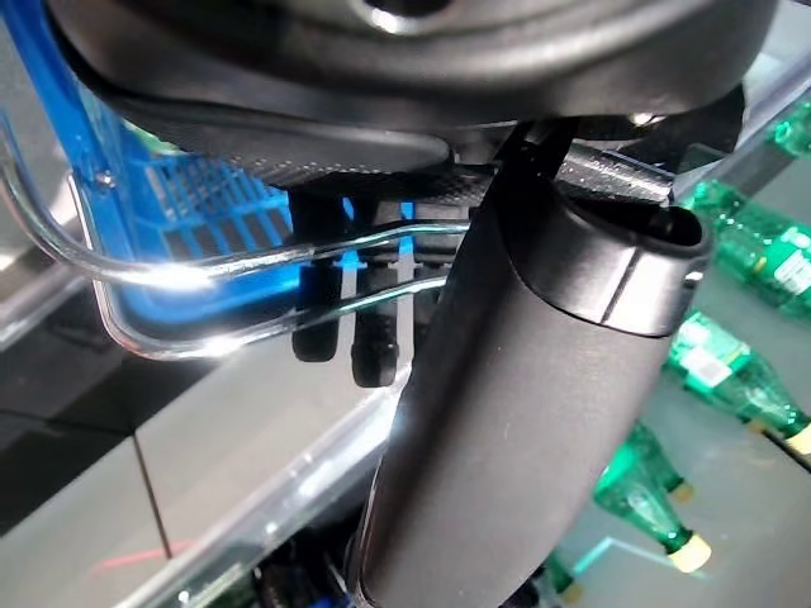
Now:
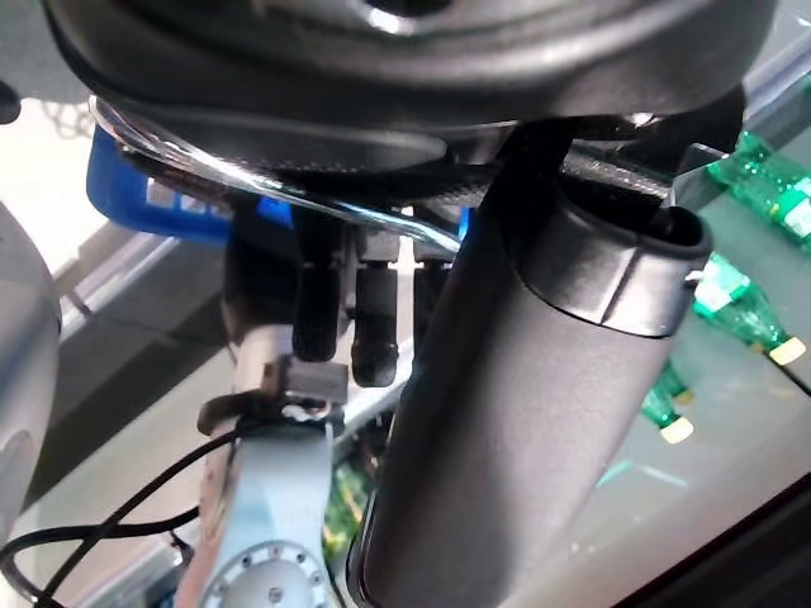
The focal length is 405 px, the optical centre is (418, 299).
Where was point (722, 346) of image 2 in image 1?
[715, 425]
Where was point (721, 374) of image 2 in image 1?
[719, 460]
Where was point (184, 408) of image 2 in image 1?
[65, 520]
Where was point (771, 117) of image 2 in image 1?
[741, 164]
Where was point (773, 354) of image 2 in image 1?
[791, 441]
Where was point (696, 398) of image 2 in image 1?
[696, 491]
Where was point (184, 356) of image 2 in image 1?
[71, 451]
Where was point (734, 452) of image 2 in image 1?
[748, 563]
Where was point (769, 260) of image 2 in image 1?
[751, 324]
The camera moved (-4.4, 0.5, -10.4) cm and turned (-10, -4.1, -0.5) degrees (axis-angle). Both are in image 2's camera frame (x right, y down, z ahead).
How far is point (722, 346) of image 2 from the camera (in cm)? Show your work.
In image 1: (715, 425)
Lens distortion: small
Without the rotation = (715, 425) rotated by (10, 4.1, 0.5) degrees = (748, 358)
Shift in x = 748 - 722 = 26 px
Pixels from centre = 748 - 418 = 330 px
Depth = (focal length * move right - pixels from centre * move ahead) / shift = (405 * (-4.4) - 330 * (-10.4)) / 26 = (-1782 - (-3432)) / 26 = 1650 / 26 = 63.5 cm
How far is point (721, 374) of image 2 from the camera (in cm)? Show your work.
In image 1: (719, 460)
Lens distortion: small
Without the rotation = (719, 460) rotated by (10, 4.1, 0.5) degrees = (747, 392)
Shift in x = 747 - 721 = 26 px
Pixels from centre = 747 - 418 = 329 px
Depth = (focal length * move right - pixels from centre * move ahead) / shift = (405 * (-4.4) - 329 * (-10.4)) / 26 = (-1782 - (-3421.6)) / 26 = 1639.6 / 26 = 63.1 cm
